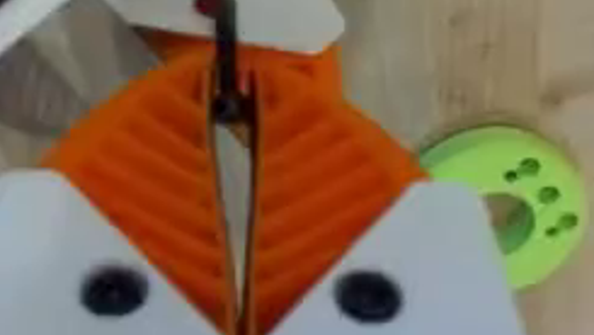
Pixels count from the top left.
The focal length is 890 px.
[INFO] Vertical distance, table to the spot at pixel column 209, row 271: 26.6 centimeters
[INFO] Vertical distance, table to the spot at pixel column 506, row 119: 0.0 centimeters
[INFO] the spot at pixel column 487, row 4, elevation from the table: 0.0 centimeters
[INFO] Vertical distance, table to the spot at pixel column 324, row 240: 25.9 centimeters
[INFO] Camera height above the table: 36.3 centimeters
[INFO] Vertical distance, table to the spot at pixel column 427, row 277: 27.2 centimeters
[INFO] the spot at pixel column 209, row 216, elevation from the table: 25.7 centimeters
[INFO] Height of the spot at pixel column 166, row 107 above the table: 23.1 centimeters
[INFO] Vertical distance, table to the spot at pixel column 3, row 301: 27.7 centimeters
